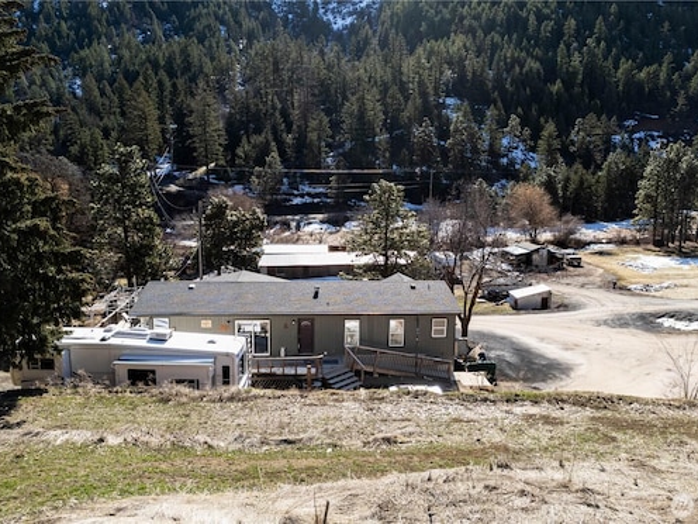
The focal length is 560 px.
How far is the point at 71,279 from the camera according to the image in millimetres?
14854

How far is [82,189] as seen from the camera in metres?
48.0

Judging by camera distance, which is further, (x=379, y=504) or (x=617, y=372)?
(x=617, y=372)

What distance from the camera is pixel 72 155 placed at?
75.1 m

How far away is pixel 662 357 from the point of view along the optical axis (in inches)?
1129

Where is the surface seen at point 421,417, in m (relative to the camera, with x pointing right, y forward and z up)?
(1.87, 14.48, -4.03)

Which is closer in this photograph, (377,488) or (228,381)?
(377,488)

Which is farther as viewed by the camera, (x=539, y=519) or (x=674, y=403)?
(x=674, y=403)

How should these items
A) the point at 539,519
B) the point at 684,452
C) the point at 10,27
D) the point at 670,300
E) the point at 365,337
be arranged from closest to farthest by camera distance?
the point at 539,519 → the point at 684,452 → the point at 10,27 → the point at 365,337 → the point at 670,300

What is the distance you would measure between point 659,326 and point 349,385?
2368 cm

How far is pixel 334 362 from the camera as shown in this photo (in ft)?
73.6

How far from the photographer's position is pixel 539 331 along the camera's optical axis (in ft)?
110

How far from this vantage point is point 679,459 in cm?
1196

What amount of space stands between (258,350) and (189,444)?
11.1m

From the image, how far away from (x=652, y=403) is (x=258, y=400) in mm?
11166

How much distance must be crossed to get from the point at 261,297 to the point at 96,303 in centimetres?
1169

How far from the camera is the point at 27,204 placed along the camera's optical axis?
14.2 m

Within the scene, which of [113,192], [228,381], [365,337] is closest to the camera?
[228,381]

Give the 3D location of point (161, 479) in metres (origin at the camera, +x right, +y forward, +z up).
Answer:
(-3.32, 9.73, -3.84)

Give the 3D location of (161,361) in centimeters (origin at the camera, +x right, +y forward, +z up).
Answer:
(-597, 1748, -315)

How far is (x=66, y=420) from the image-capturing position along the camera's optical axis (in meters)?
13.1

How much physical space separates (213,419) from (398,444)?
469 cm

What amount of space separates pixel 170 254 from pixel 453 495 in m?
34.0
